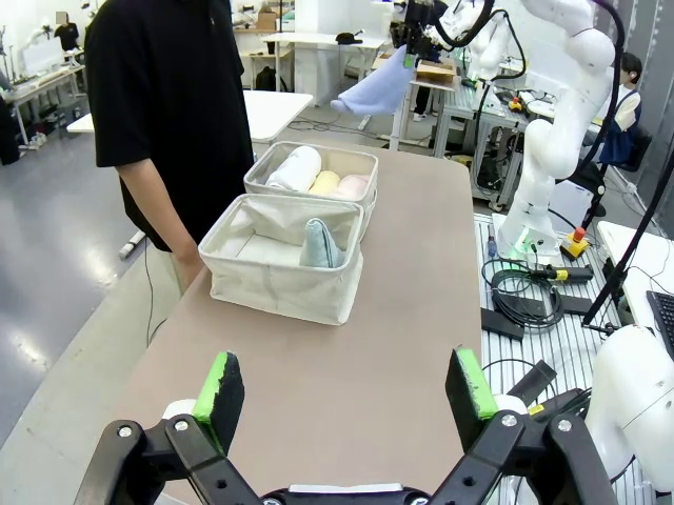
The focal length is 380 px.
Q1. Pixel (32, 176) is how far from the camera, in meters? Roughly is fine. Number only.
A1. 2.88

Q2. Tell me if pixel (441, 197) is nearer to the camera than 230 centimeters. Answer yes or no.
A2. yes

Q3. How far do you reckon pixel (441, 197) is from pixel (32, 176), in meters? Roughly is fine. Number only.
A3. 3.84

